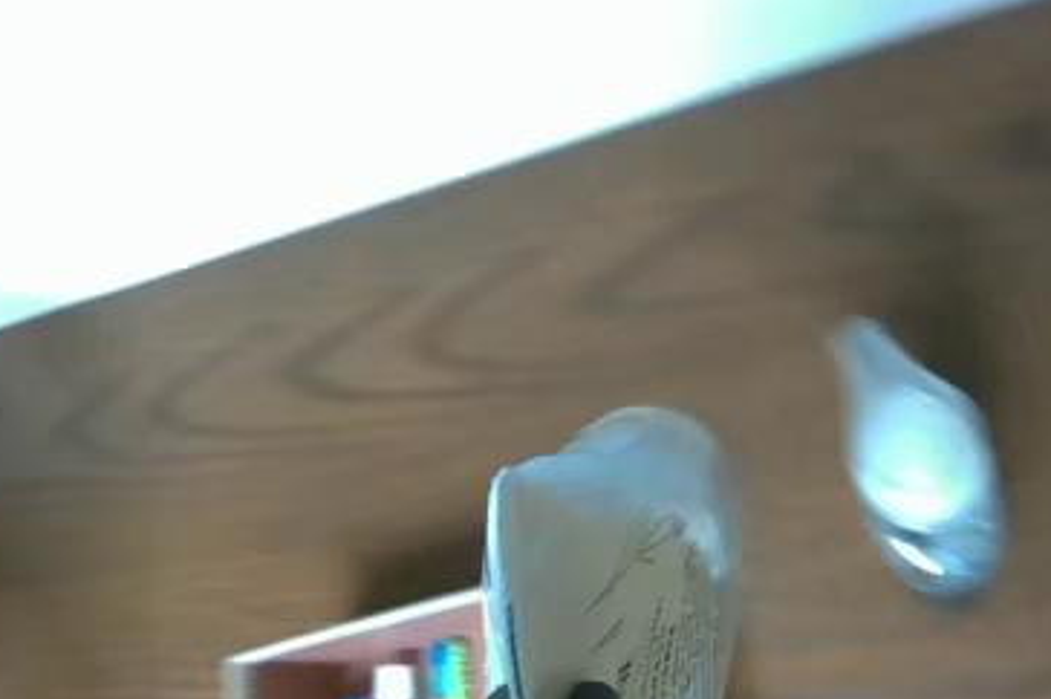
To fit around the bottle at pixel (919, 446), the fingers should spread 4.2cm.
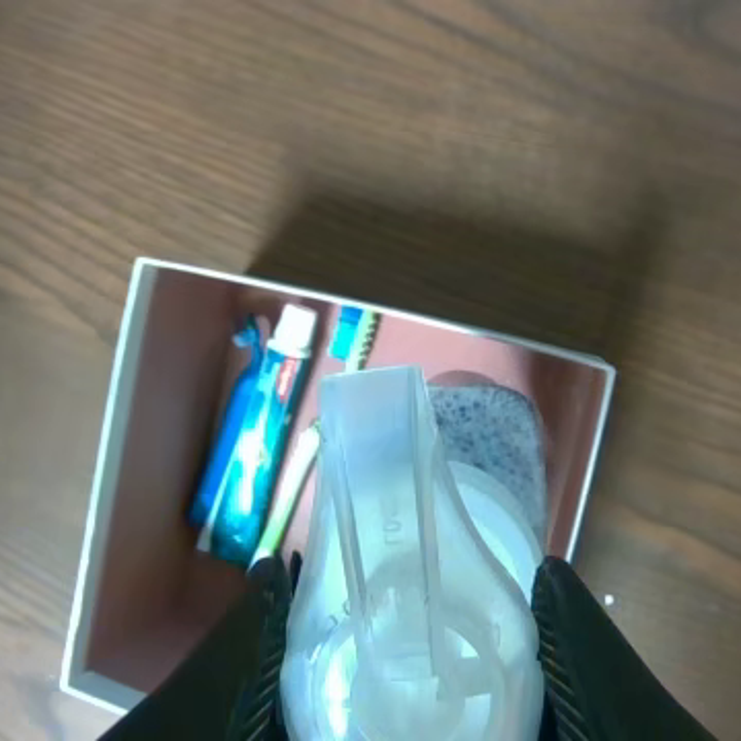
To fit around the toothpaste tube at pixel (233, 495), the fingers should spread 3.2cm.
